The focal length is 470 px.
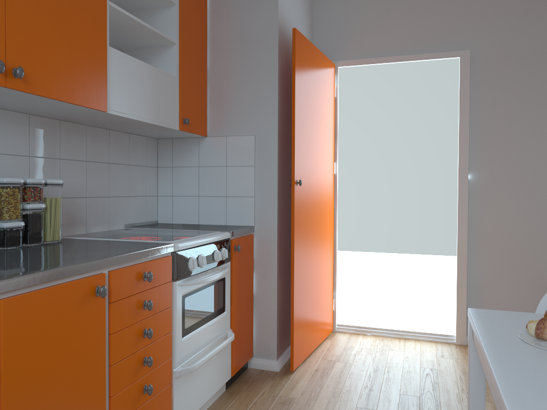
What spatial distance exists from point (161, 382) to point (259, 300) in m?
1.09

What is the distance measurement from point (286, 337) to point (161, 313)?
137cm

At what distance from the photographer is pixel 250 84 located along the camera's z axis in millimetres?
2861

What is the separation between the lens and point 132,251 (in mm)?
1693

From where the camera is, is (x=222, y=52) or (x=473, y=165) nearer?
(x=222, y=52)

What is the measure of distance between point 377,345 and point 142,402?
2033mm

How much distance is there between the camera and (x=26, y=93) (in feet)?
5.31

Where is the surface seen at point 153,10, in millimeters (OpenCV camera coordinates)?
(-593, -1053, 2639)

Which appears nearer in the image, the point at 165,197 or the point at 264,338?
the point at 264,338

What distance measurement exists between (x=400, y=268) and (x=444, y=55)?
1046cm

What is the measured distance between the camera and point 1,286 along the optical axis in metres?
1.15

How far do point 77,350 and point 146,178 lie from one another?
5.48ft

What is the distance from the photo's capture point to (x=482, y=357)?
1023 millimetres

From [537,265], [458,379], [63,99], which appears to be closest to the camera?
[63,99]

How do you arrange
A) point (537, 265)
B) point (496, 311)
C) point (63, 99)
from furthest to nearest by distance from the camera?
1. point (537, 265)
2. point (63, 99)
3. point (496, 311)

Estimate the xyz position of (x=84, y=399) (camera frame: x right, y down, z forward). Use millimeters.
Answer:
(-530, 606, 1433)

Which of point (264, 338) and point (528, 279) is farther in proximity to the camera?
point (528, 279)

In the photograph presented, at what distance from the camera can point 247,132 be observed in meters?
2.87

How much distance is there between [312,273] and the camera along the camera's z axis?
3.11 meters

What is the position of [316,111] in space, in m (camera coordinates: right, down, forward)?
(0.38, -0.58, 3.14)

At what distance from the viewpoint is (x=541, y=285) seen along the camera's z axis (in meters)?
3.18

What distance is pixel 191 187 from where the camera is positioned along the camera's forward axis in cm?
300

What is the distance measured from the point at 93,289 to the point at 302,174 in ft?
5.52
